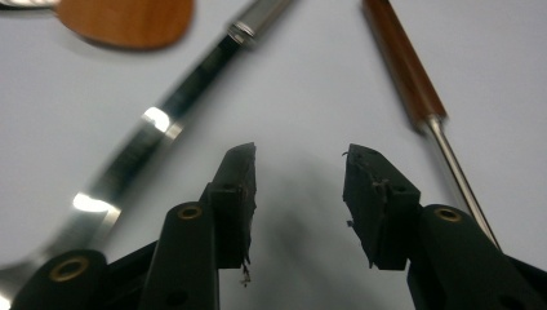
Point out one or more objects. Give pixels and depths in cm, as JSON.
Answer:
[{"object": "wood-handled spoon", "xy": [407, 63], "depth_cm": 16.8}, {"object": "wooden rice paddle", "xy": [121, 20], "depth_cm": 17.1}, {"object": "steel spatula", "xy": [160, 122], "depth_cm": 13.5}]

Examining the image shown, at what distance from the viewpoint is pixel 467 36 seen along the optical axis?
0.22 metres

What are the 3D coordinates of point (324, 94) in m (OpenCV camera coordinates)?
(0.031, -0.036, 0.169)

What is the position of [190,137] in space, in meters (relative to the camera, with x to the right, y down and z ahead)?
(-0.043, -0.009, 0.144)

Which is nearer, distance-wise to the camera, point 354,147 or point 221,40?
point 354,147

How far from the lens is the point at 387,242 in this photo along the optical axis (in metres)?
0.07

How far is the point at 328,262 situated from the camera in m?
0.12

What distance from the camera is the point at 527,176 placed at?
0.16m

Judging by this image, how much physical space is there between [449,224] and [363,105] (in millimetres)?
115

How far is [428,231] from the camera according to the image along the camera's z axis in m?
0.06

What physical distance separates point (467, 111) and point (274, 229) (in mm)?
146

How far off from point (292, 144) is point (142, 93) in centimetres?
8.7

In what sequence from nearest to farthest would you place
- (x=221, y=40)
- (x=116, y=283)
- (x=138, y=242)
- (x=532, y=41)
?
(x=116, y=283)
(x=138, y=242)
(x=221, y=40)
(x=532, y=41)

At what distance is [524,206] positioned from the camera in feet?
0.48

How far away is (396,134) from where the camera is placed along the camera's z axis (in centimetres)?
16.0

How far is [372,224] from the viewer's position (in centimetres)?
7.7

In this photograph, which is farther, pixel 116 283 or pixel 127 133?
pixel 127 133

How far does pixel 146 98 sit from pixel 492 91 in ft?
0.73
